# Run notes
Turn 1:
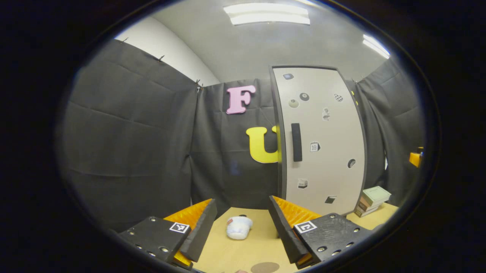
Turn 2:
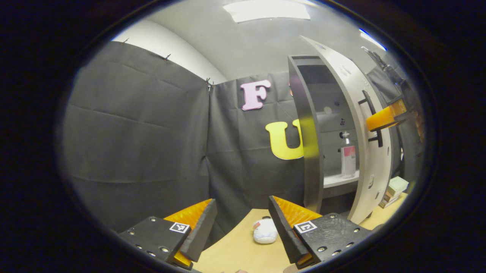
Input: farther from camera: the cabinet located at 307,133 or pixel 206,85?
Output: pixel 206,85
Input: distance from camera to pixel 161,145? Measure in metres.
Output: approx. 0.702 m
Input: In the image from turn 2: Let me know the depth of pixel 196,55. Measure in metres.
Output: approx. 1.916 m
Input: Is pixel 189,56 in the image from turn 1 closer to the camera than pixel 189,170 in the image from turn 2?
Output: nope
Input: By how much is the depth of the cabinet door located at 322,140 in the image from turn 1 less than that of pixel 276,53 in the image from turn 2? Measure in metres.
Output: 1.715 m
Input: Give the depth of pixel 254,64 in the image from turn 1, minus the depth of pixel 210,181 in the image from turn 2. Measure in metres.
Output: 1.487 m
